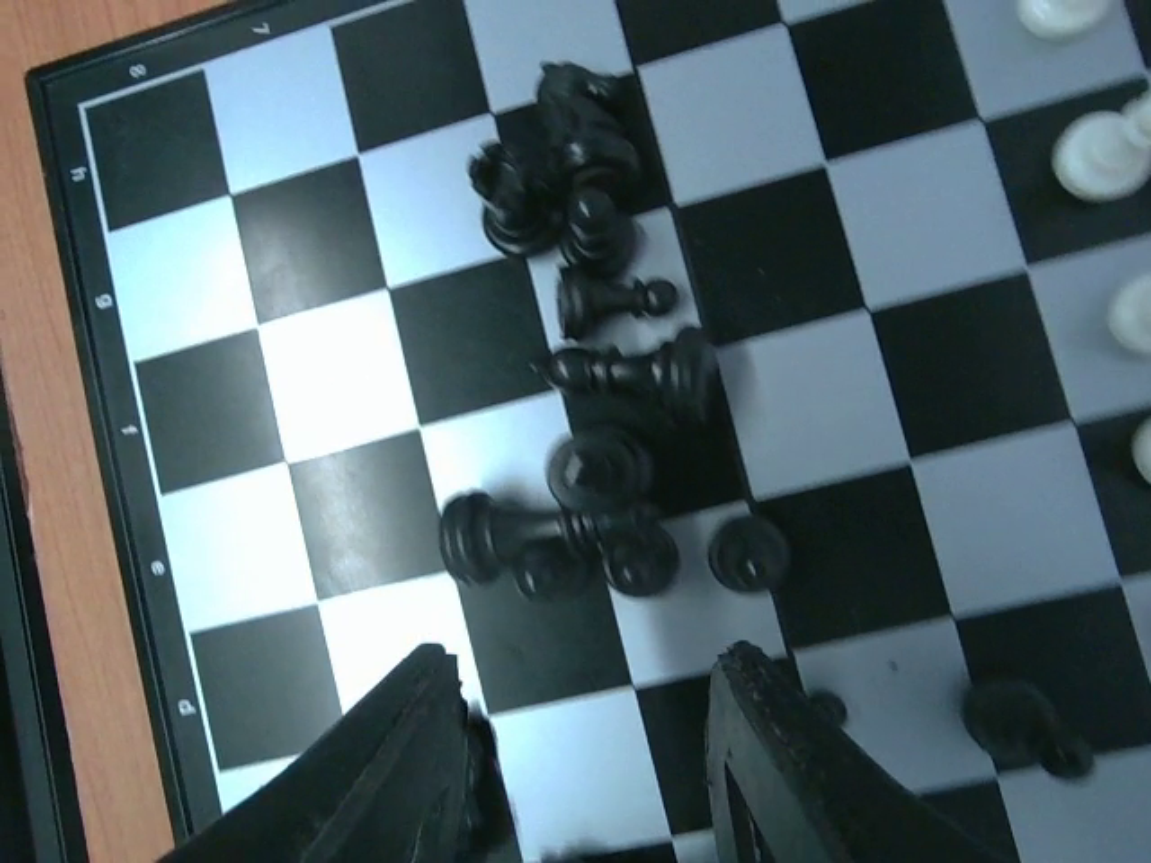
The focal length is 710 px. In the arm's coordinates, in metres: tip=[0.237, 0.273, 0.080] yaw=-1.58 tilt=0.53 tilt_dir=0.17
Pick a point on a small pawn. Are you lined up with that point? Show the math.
Small pawn: at (1101, 160)
Going straight down, the gripper lands at: (610, 612)
Error right in the picture ~ 0.093 m
Error up in the picture ~ 0.088 m
Picture right, in the arm's axes = (cos(yaw), sin(yaw)) = (cos(-1.58), sin(-1.58)) = (-0.009, -1.000)
Picture up, in the arm's axes = (-sin(yaw), cos(yaw)) = (1.000, -0.009)
Move = error right * picture right + error up * picture up = 0.093 * (-0.009, -1.000) + 0.088 * (1.000, -0.009) = (0.087, -0.094) m
Goal = tip + move = (0.237, 0.273) + (0.087, -0.094) = (0.324, 0.179) m
Distance to move = sqrt(0.087**2 + (-0.094)**2) = 0.128 m
Lined up (within 0.02 m)? 0.128 >= 0.02, so no
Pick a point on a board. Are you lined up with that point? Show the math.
Board: at (310, 340)
Going straight down, the gripper lands at: (610, 612)
Error right in the picture ~ -0.067 m
Error up in the picture ~ 0.057 m
Picture right, in the arm's axes = (cos(yaw), sin(yaw)) = (cos(-1.58), sin(-1.58)) = (-0.009, -1.000)
Picture up, in the arm's axes = (-sin(yaw), cos(yaw)) = (1.000, -0.009)
Move = error right * picture right + error up * picture up = -0.067 * (-0.009, -1.000) + 0.057 * (1.000, -0.009) = (0.058, 0.066) m
Goal = tip + move = (0.237, 0.273) + (0.058, 0.066) = (0.295, 0.339) m
Distance to move = sqrt(0.058**2 + 0.066**2) = 0.088 m
Lined up (within 0.02 m)? 0.088 >= 0.02, so no
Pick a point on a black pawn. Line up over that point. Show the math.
Black pawn: at (597, 243)
Going straight down, the gripper lands at: (610, 612)
Error right in the picture ~ -0.002 m
Error up in the picture ~ 0.074 m
Picture right, in the arm's axes = (cos(yaw), sin(yaw)) = (cos(-1.58), sin(-1.58)) = (-0.009, -1.000)
Picture up, in the arm's axes = (-sin(yaw), cos(yaw)) = (1.000, -0.009)
Move = error right * picture right + error up * picture up = -0.002 * (-0.009, -1.000) + 0.074 * (1.000, -0.009) = (0.074, 0.001) m
Goal = tip + move = (0.237, 0.273) + (0.074, 0.001) = (0.311, 0.274) m
Distance to move = sqrt(0.074**2 + 0.001**2) = 0.074 m
Lined up before moving (within 0.02 m)? 0.074 >= 0.02, so no
